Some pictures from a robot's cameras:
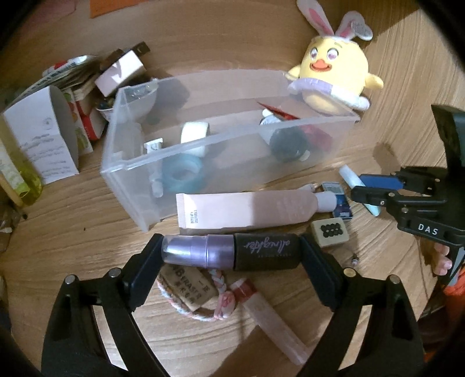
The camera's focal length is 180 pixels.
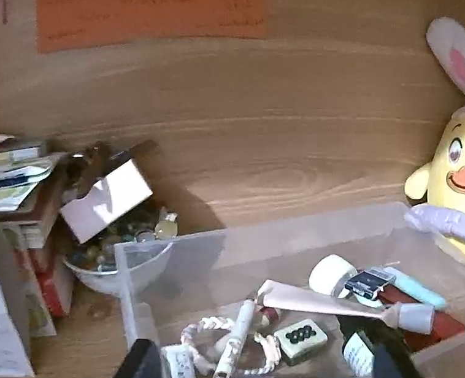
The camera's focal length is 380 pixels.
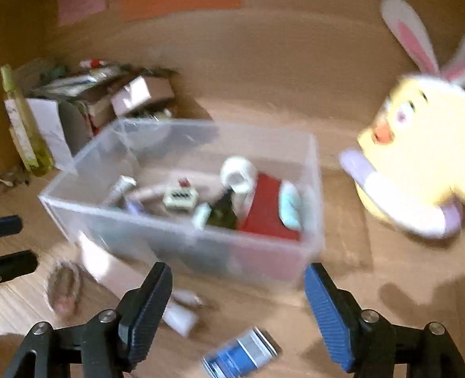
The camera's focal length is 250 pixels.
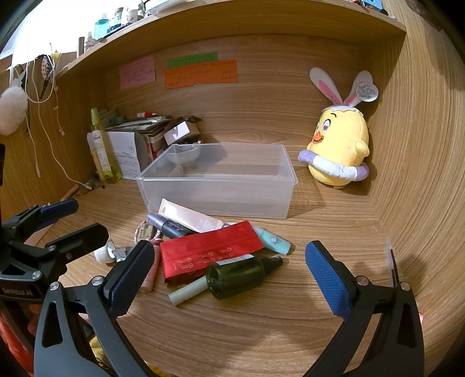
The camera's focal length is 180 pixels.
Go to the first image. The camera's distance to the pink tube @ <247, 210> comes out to 13.6cm.
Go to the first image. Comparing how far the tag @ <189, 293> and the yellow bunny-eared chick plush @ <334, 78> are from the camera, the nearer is the tag.
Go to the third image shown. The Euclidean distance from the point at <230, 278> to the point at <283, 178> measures 15.0cm.
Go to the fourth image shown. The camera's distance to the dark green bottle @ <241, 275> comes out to 16.4cm.
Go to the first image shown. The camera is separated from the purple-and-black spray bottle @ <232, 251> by 10.1cm.
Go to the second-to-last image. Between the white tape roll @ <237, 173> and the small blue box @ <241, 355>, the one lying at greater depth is the white tape roll.
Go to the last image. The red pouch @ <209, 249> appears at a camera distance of 21.0cm.
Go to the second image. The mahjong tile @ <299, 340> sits 25.1cm from the camera.
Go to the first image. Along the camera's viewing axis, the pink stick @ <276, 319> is 9.3cm out.
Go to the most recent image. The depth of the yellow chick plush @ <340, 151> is 27.9cm.
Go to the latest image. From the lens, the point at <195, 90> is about 41.8cm away.
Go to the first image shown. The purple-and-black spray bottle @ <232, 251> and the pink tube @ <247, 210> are 4.2cm apart.
